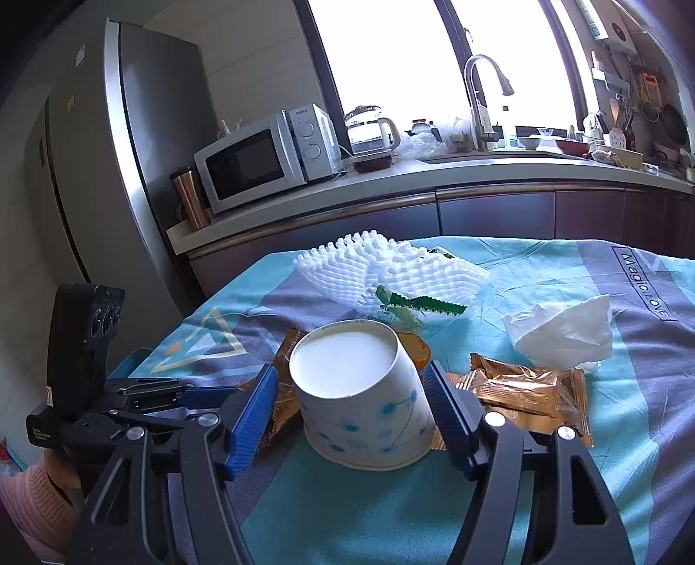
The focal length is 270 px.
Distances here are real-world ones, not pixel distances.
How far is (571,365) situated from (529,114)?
1.39 m

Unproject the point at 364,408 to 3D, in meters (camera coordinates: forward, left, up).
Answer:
(0.103, -0.006, -0.044)

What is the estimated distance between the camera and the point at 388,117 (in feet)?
2.56

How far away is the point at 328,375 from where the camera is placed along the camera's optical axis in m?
0.11

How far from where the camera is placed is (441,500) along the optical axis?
0.11 metres

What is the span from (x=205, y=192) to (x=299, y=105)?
1.789 ft

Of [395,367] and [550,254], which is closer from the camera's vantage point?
[395,367]

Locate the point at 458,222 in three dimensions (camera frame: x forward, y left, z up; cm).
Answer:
(56.9, -25.5, 18.4)

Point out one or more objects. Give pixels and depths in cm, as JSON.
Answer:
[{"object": "crumpled tissue", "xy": [565, 330], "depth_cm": 13.2}, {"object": "upturned paper cup", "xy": [361, 391], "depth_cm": 9.9}]

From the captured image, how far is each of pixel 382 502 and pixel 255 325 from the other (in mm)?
242

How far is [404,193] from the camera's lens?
56.1cm

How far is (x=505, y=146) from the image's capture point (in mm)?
861

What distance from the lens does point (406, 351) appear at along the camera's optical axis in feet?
0.59

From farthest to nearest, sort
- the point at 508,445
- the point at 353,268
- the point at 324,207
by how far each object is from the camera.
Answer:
the point at 324,207
the point at 353,268
the point at 508,445

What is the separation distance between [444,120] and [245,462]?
1.12m

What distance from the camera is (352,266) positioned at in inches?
6.96

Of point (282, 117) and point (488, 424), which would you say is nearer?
point (488, 424)

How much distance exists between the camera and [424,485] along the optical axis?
0.392ft
